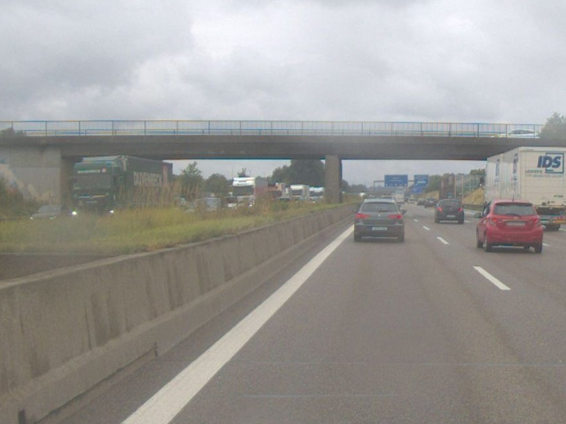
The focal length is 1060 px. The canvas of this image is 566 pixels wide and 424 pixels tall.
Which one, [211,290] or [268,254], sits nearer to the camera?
[211,290]

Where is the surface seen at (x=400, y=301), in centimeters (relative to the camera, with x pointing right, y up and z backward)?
(178, -129, -1592)

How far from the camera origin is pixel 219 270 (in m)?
14.4

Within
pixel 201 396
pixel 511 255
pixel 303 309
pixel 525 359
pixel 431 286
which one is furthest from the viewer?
pixel 511 255

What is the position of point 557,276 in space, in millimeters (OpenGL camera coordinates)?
(5606, -1274, -21165)

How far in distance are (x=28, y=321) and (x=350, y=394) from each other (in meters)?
2.68

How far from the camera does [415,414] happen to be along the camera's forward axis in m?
7.72

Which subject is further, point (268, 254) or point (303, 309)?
point (268, 254)

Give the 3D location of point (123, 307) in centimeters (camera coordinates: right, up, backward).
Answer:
(-135, -78, -932)

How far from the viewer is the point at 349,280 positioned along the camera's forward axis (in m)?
20.2

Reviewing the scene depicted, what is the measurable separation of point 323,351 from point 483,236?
71.8 feet

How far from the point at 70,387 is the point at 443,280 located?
1366cm

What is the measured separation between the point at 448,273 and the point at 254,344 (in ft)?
37.3

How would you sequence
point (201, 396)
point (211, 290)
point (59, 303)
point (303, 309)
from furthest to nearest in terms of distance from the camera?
point (303, 309)
point (211, 290)
point (201, 396)
point (59, 303)

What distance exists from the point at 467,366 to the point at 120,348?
127 inches

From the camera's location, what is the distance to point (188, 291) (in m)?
12.1

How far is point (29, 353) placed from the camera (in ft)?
22.5

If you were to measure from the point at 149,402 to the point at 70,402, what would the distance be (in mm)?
993

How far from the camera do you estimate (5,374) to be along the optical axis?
651 centimetres

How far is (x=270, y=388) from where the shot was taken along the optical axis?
28.8 feet

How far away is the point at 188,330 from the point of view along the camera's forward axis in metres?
11.7

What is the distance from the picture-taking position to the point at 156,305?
10447 millimetres

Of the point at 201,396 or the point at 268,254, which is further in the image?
the point at 268,254
